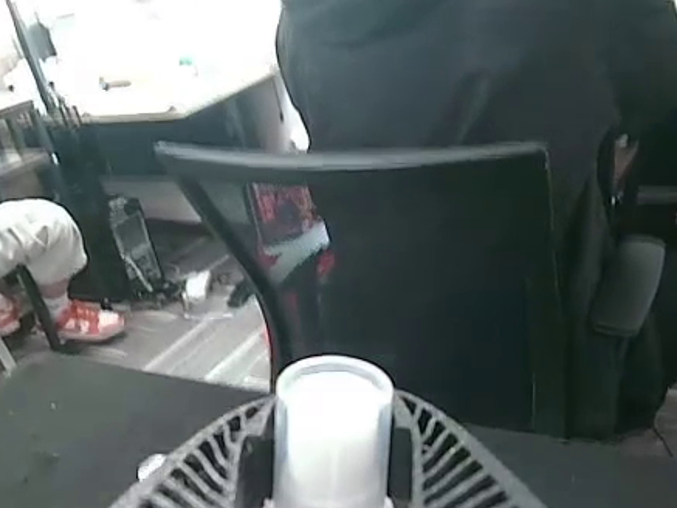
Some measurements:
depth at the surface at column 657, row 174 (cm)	167.8
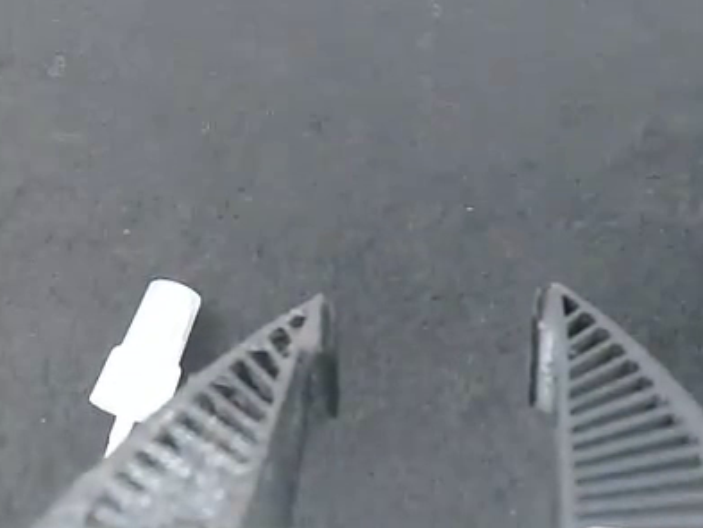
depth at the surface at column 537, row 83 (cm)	27.9
